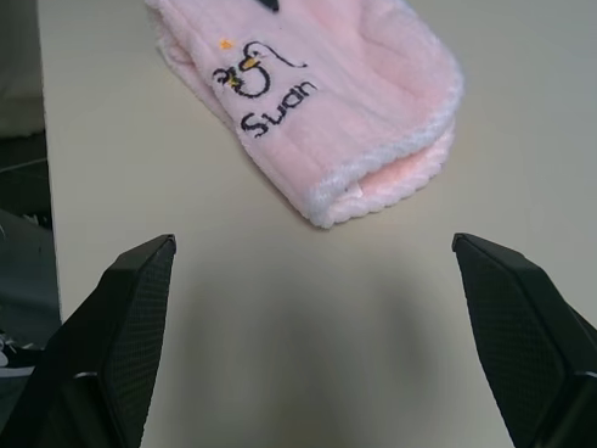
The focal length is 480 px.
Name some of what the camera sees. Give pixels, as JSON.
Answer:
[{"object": "towel", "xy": [319, 88]}]

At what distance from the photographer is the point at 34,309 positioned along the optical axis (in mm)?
399

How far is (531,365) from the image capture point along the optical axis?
0.09 meters

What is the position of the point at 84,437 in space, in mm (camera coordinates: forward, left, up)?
(80, 37, -37)

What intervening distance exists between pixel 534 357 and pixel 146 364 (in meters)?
0.08

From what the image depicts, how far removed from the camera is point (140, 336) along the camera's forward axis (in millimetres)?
99

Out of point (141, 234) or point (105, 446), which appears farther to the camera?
point (141, 234)

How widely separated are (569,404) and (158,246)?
3.58 inches

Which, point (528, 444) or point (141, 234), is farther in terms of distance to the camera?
point (141, 234)

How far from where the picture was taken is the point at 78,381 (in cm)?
7.7

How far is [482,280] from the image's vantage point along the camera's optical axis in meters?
0.11

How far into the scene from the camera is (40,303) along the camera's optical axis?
15.69 inches

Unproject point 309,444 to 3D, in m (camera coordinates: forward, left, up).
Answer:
(0.164, -0.004, -0.076)

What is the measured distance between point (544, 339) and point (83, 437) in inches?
3.21

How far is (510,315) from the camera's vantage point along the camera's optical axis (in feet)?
0.33

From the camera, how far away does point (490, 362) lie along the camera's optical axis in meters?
0.11

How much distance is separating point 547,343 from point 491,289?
2.5cm

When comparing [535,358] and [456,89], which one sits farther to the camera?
[456,89]
